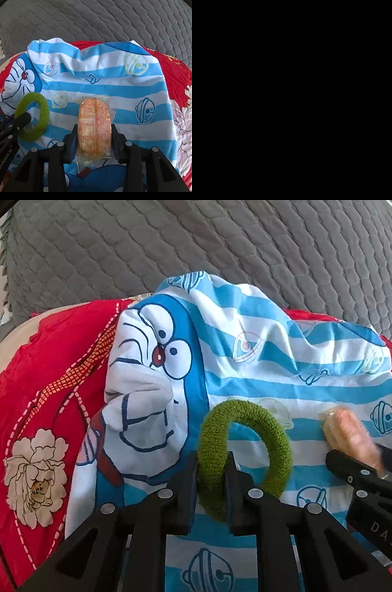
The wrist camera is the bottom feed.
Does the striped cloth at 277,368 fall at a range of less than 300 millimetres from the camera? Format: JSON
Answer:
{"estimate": true}
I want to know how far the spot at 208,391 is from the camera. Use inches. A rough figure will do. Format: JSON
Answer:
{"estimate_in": 7}
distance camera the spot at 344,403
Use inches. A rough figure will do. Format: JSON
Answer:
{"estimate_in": 6}
